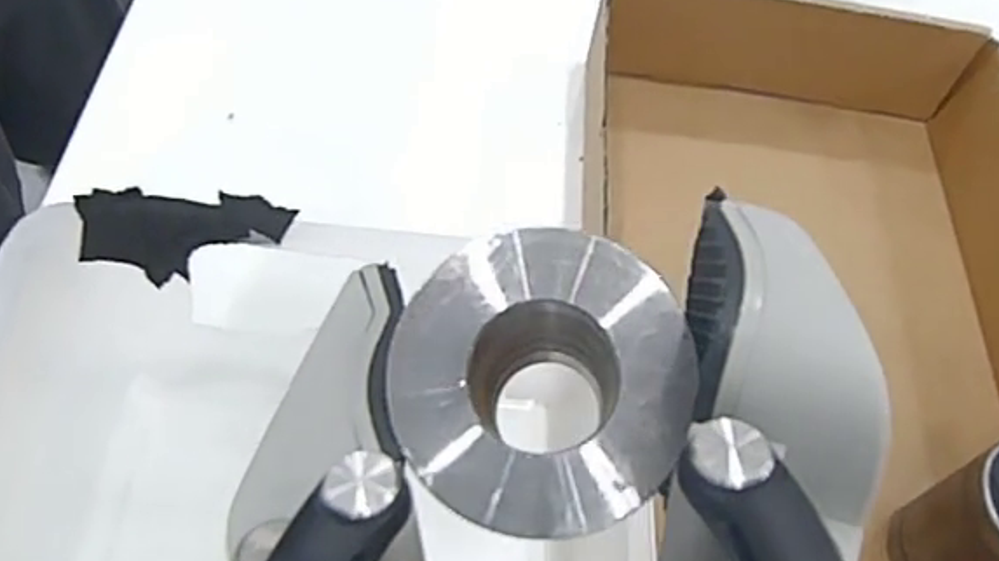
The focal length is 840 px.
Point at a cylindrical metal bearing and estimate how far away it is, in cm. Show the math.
Location: (553, 283)
Edges: (541, 229), (541, 537)
Size in pixels = 537 − 229 = 308 px
True size ≈ 4.3 cm
Distance = focal length × true size / size in pixels = 840 × 4.3 / 308 = 11.7 cm
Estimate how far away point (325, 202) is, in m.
0.395
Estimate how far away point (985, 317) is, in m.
0.410
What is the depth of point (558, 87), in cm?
45.9
